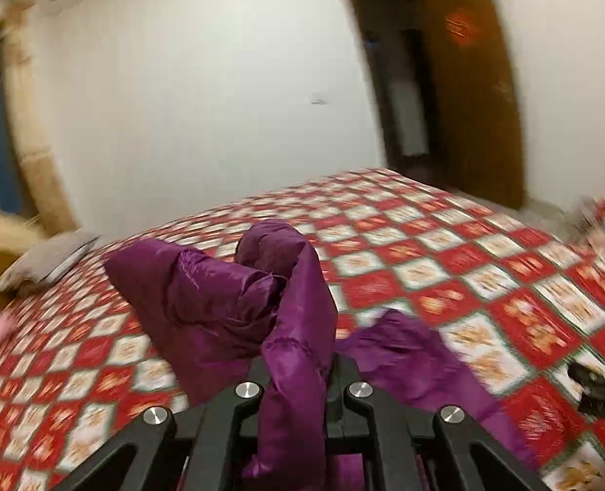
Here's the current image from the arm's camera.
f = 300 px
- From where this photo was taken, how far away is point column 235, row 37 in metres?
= 1.78
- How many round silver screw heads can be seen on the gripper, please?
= There are four round silver screw heads.
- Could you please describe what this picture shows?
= A black gripper is holding up a piece of shiny purple fabric over a bed or similar surface with a red and white checked cover, in a room with white walls and an open brown door.
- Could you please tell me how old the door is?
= Sorry, the photo can't tell me that.
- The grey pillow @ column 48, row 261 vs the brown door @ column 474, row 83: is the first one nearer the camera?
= Yep.
